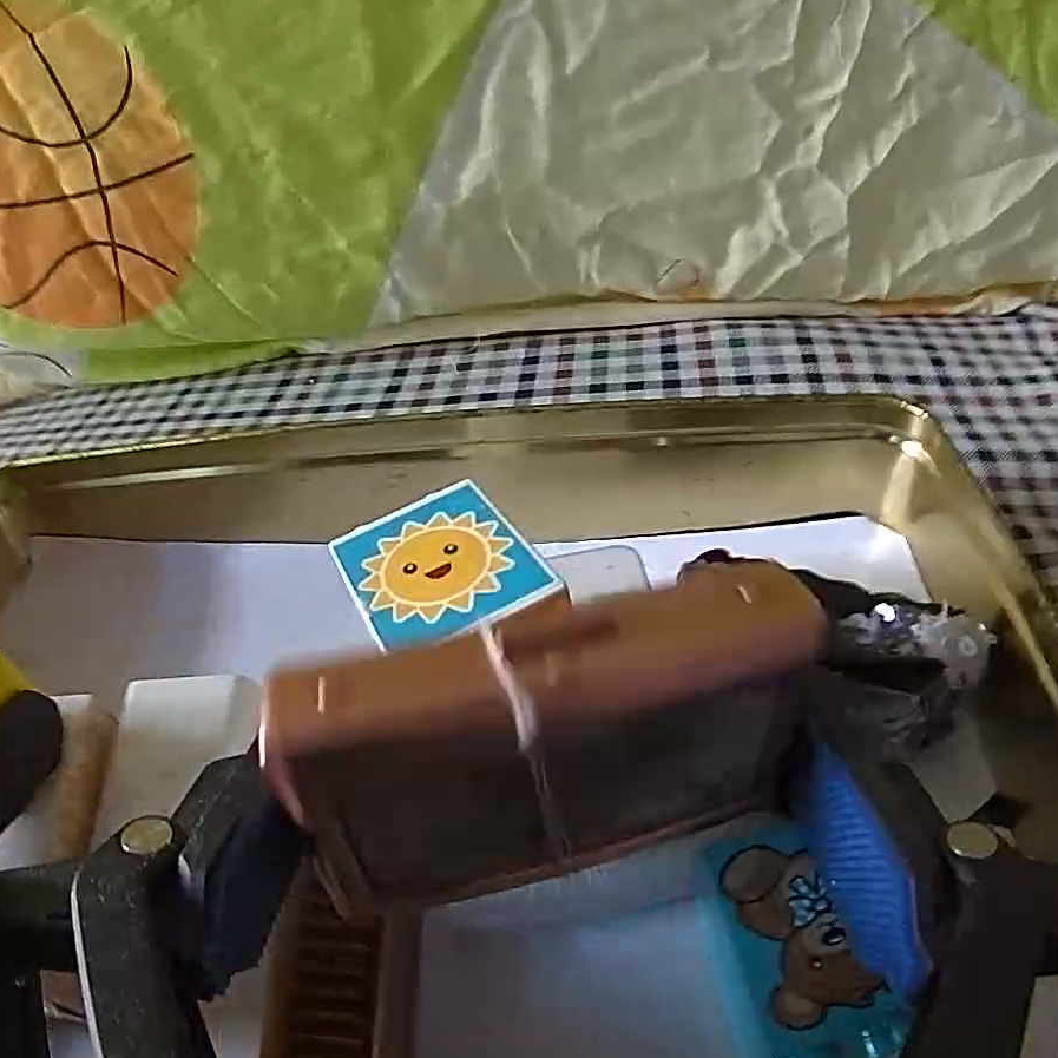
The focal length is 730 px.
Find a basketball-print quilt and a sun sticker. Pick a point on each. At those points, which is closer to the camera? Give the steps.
Basketball-print quilt: pixel (545, 41), depth ≈ 21.6 cm
Sun sticker: pixel (441, 566), depth ≈ 12.4 cm
Comparison: 12.4 < 21.6
Answer: sun sticker
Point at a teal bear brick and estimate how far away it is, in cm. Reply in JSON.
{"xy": [816, 961], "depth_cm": 8.4}
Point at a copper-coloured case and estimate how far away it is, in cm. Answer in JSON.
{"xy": [545, 725], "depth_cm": 8.1}
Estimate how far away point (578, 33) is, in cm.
21.4
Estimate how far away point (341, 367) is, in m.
0.312
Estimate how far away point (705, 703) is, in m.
0.086
